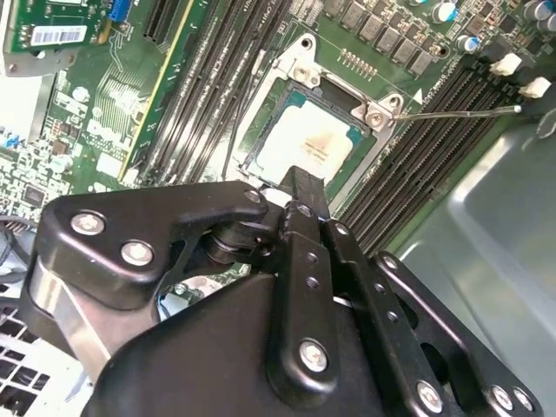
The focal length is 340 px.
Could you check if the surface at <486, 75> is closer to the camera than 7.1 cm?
No.
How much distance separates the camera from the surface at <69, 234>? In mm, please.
Roughly 63 mm.
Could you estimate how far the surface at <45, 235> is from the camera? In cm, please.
Roughly 6.4 cm.
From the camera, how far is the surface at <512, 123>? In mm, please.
Roughly 189 mm.
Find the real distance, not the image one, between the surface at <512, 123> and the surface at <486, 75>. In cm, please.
Roughly 3.7 cm.
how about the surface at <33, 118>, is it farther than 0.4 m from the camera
No.
